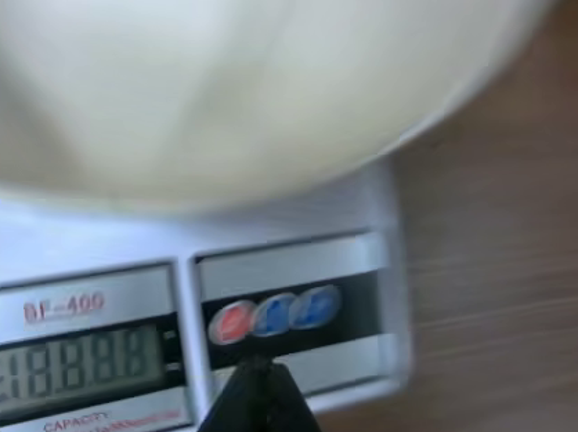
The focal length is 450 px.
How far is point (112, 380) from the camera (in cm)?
13.8
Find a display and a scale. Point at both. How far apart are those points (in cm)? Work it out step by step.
Display: pixel (62, 370), depth ≈ 13.4 cm
Scale: pixel (93, 315), depth ≈ 13.6 cm
Offset across the image ≈ 1.9 cm
Depth offset = 13.6 - 13.4 = 0.2 cm
Distance = √(offset across the image² + depth offset²) = √(1.9² + 0.2²) = 1.9 cm
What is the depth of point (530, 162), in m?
0.21
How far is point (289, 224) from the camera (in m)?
0.15
